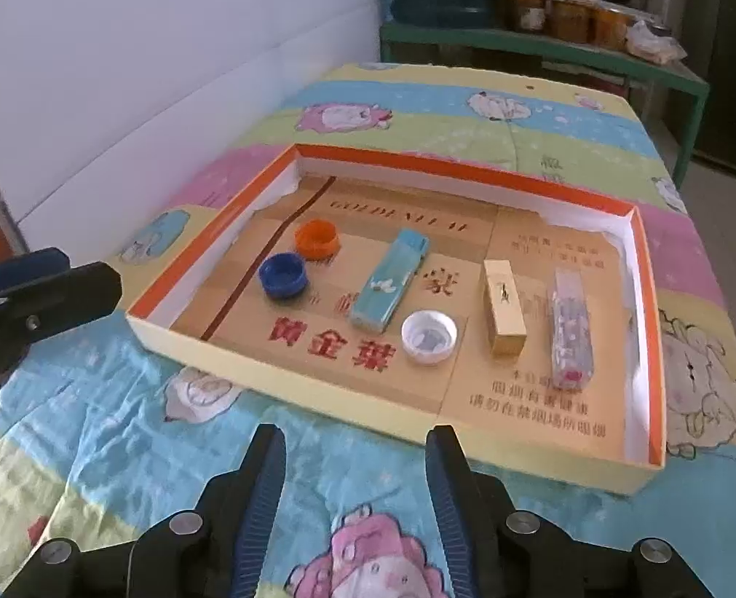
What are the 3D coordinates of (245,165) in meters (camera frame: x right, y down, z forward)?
(-0.123, -0.136, 0.431)

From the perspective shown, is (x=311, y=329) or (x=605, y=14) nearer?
(x=311, y=329)

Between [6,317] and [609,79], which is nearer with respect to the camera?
[6,317]

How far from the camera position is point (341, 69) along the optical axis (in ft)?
2.27

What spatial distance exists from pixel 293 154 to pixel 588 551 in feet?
1.25

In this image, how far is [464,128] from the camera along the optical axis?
0.48 metres

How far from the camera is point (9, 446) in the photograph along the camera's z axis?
0.687 feet

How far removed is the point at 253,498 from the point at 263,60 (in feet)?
1.88

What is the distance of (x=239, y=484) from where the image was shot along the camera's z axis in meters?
0.09

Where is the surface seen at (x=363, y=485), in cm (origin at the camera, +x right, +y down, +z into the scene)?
(-0.2, 8.7, 19.9)

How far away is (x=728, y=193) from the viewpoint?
142.0 centimetres

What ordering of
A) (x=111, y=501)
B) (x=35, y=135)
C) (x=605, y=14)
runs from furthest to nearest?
1. (x=605, y=14)
2. (x=35, y=135)
3. (x=111, y=501)

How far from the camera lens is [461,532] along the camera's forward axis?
0.252ft

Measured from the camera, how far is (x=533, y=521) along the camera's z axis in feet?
0.25

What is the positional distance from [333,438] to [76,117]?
313mm

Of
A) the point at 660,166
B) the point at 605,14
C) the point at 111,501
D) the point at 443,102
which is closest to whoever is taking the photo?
the point at 111,501

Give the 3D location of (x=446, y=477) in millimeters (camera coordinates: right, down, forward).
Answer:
(18, 40, 94)

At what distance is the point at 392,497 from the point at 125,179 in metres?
0.34

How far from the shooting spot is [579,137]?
473mm

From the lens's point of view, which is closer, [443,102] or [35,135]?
[35,135]

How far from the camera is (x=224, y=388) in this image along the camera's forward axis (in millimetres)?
242

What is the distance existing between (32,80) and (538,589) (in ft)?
1.26

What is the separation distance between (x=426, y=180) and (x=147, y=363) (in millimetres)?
259
